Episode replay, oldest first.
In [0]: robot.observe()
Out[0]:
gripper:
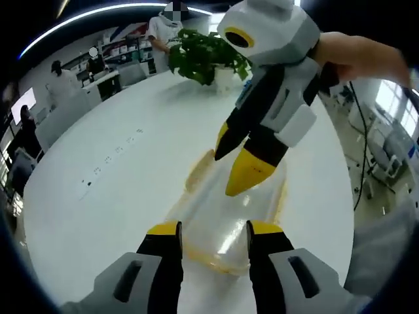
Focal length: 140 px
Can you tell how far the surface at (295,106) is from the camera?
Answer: 2.9 inches.
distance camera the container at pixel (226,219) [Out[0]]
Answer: 7.8 inches.
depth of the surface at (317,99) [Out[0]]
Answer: 23.9 inches.
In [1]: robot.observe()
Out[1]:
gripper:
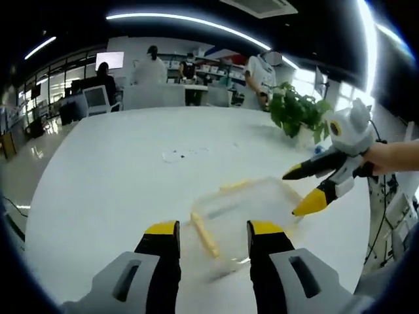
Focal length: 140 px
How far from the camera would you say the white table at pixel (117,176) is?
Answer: 10.7 inches.
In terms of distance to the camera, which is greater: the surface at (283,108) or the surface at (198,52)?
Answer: The surface at (198,52).
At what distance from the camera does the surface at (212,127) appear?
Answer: 24.6 inches.
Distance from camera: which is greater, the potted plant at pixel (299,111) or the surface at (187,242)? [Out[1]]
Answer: The potted plant at pixel (299,111).
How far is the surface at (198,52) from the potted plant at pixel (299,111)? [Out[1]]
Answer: 186.5 inches.
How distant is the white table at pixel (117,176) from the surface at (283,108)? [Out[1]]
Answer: 26.9 inches.
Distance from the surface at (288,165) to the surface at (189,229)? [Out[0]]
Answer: 9.3 inches.
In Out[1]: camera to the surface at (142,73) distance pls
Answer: 60.0 inches.
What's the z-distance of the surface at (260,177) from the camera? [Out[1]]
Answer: 14.2 inches.
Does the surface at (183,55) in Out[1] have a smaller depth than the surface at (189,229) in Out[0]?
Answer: No.
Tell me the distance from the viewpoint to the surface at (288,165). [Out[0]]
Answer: 10.7 inches.
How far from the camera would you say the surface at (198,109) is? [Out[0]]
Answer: 17.2 inches.
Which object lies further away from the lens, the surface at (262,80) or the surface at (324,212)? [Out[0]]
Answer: The surface at (324,212).
